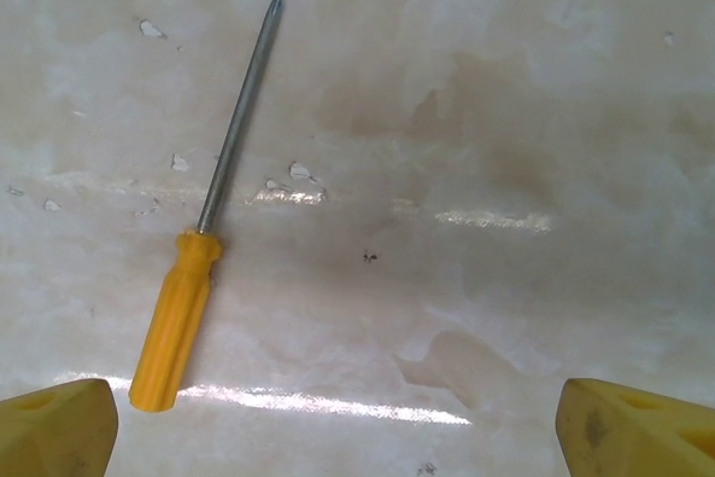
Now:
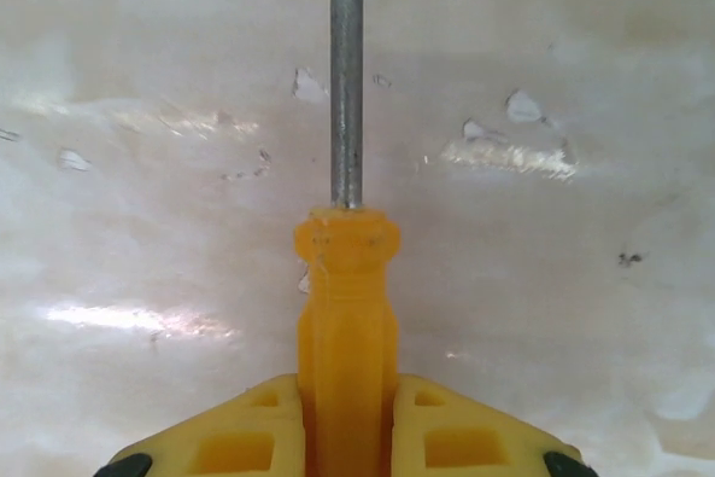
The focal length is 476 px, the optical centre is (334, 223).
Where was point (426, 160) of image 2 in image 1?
[246, 201]
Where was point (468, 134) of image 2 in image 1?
[269, 187]
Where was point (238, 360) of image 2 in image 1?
[141, 322]
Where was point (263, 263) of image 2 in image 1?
[155, 263]
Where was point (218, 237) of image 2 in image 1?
[130, 248]
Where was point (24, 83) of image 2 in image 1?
[27, 164]
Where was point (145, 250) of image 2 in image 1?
[89, 256]
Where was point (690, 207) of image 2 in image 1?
[402, 226]
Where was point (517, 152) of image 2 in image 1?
[298, 196]
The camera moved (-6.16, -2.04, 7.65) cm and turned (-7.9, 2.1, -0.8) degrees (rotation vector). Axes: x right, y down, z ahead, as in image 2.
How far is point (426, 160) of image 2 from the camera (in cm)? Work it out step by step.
Match in image 1: (246, 201)
Lens distortion: small
With the camera's turn undone = (246, 201) rotated by (7.9, -2.1, 0.8) degrees = (227, 133)
Disparity in x = 227 − 426 = -199 px
Pixels from centre = 227 − 334 = -107 px
Depth = (focal length × move right − pixels from centre × move ahead) / disparity = (476 × (-6.16) − (-107) × 7.65) / (-199) = (-2932.16 − (-818.55)) / (-199) = -2113.61 / (-199) = 10.6 cm
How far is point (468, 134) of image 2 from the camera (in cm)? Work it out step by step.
Match in image 1: (269, 187)
Lens distortion: small
With the camera's turn undone = (269, 187) rotated by (7.9, -2.1, 0.8) degrees = (251, 118)
Disparity in x = 251 − 468 = -217 px
Pixels from centre = 251 − 334 = -83 px
Depth = (focal length × move right − pixels from centre × move ahead) / disparity = (476 × (-6.16) − (-83) × 7.65) / (-217) = (-2932.16 − (-634.95)) / (-217) = -2297.21 / (-217) = 10.6 cm
